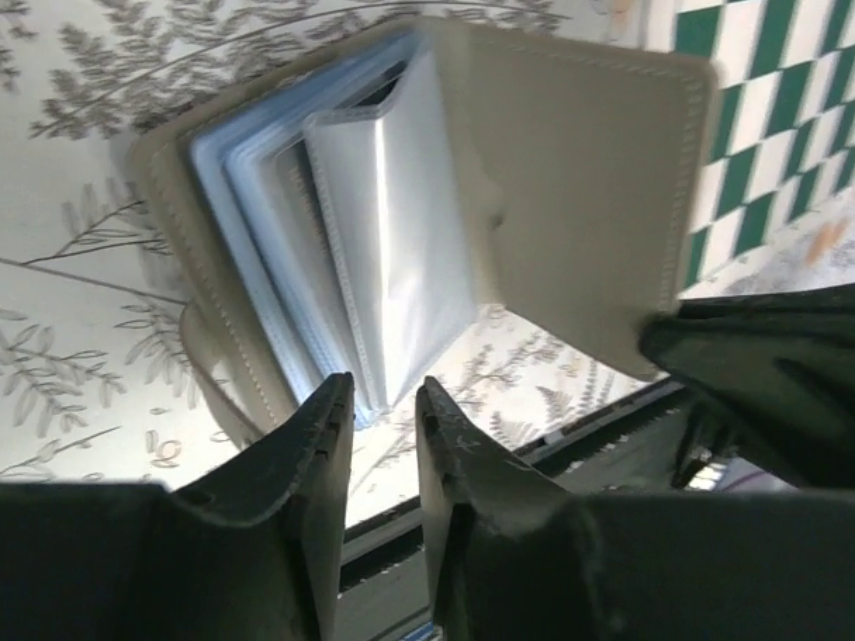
| forward distance from the gripper tips along the gripper's pointing direction to the edge-on card holder located at (575, 114) (centimetres) | 4 |
| the edge-on card holder located at (575, 114) lateral displacement from the fingertips (centimetres; use signs: + is right) | +4 |
